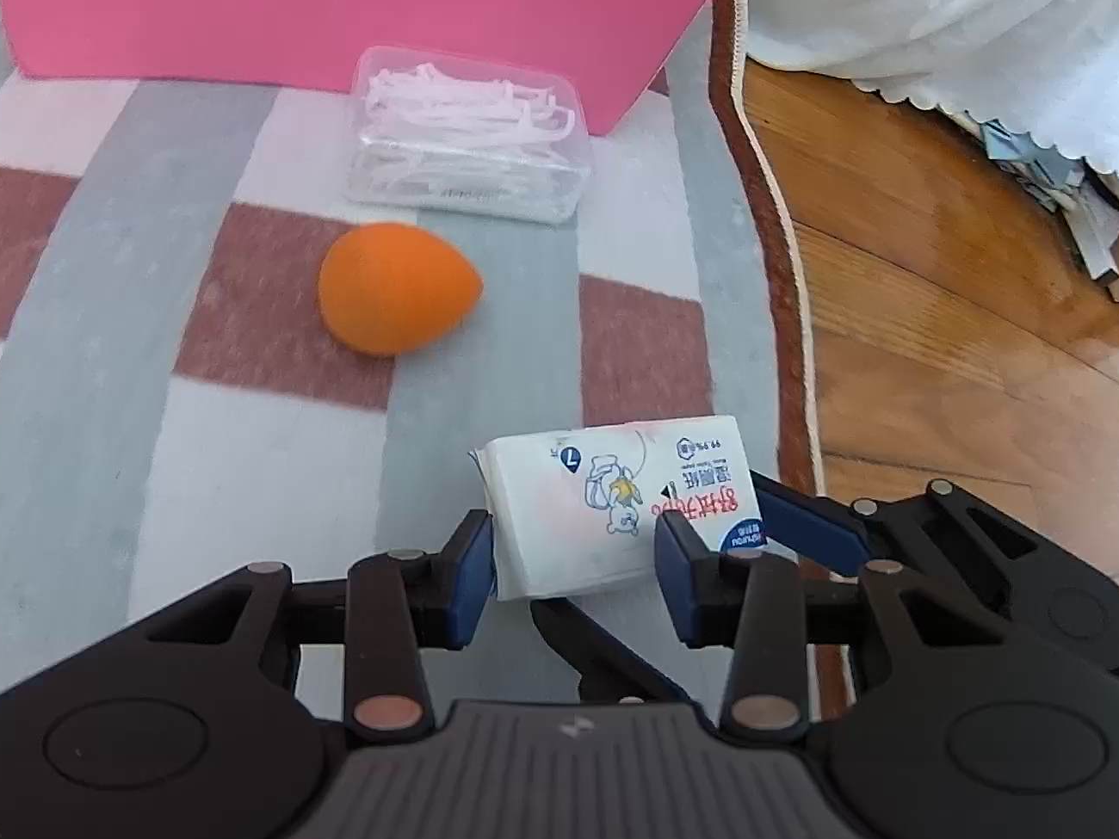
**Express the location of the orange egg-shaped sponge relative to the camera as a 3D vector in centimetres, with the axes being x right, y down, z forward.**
-4.9, -2.2, 17.4

